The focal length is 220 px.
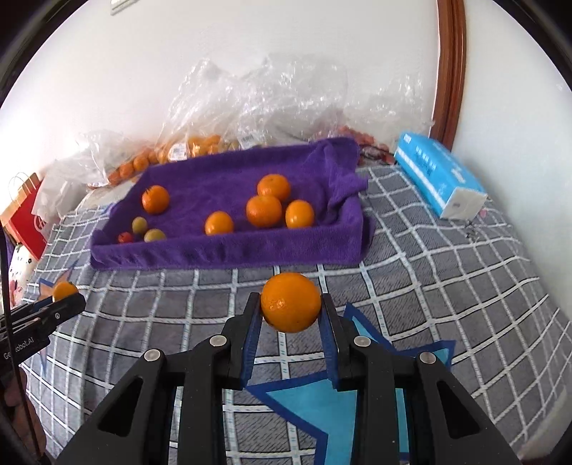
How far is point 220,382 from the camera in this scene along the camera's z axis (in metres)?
0.061

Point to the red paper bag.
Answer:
[26, 218]

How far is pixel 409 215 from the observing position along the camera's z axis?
0.805ft

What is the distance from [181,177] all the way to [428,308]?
39.1cm

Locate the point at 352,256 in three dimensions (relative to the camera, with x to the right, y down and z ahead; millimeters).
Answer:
(59, 12, 206)

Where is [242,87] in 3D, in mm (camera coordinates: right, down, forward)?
(-97, -317, 359)

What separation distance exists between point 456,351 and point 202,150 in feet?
1.604

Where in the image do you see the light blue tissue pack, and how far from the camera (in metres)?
(438, 175), 0.234 metres

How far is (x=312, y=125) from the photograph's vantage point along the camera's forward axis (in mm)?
349

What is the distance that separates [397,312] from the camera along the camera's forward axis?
0.553ft

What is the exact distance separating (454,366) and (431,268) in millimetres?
104

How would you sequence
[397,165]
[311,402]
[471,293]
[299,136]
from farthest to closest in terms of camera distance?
[299,136] > [397,165] > [471,293] > [311,402]

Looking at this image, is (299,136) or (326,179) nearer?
(326,179)

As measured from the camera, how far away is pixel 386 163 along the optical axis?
13.41 inches

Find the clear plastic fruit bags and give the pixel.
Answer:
(215, 107)

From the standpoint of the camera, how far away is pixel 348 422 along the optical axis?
112mm

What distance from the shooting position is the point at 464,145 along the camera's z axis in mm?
385

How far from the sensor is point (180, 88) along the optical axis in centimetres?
32.1

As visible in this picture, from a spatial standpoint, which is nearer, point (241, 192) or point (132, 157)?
point (241, 192)

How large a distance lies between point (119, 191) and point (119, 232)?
7.80 inches
